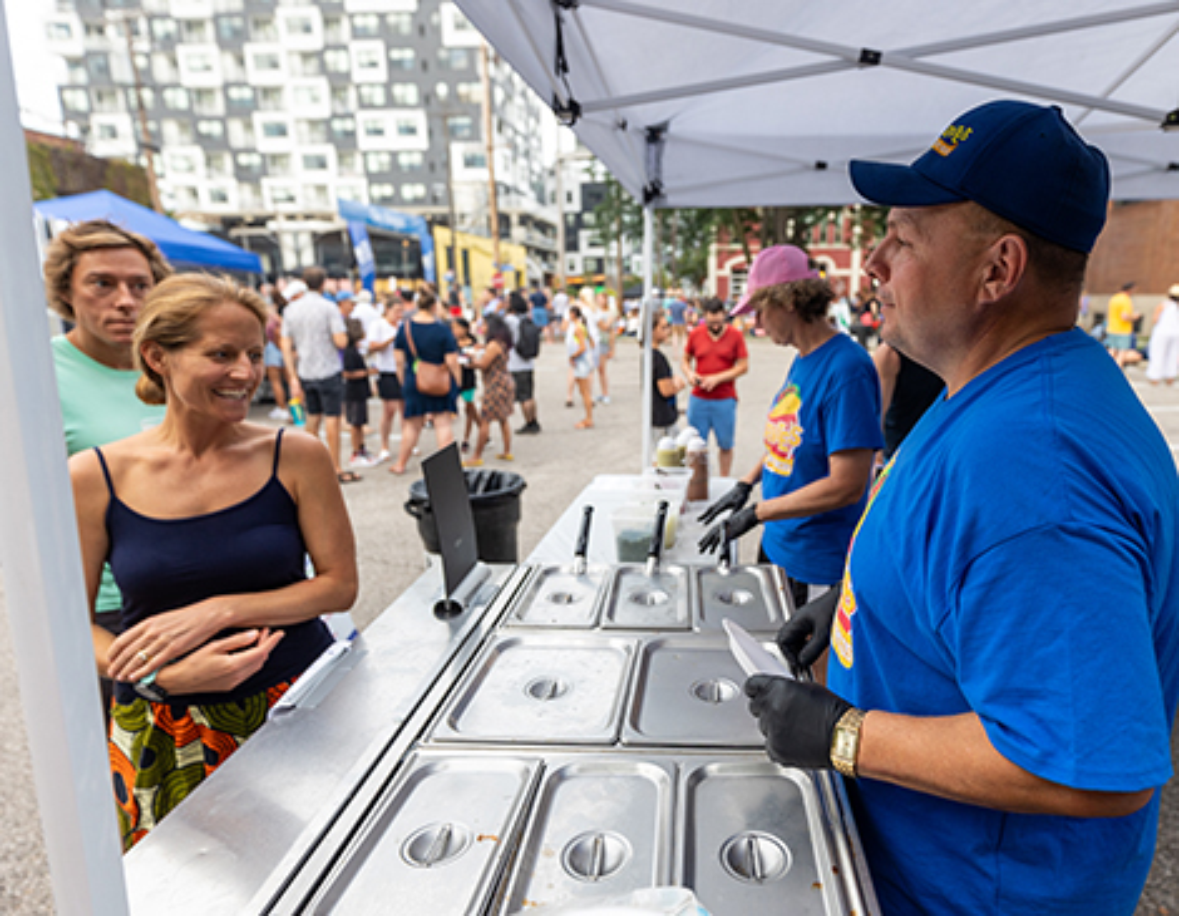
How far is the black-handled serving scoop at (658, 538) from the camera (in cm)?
198.4
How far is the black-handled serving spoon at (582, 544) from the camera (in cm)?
195.2
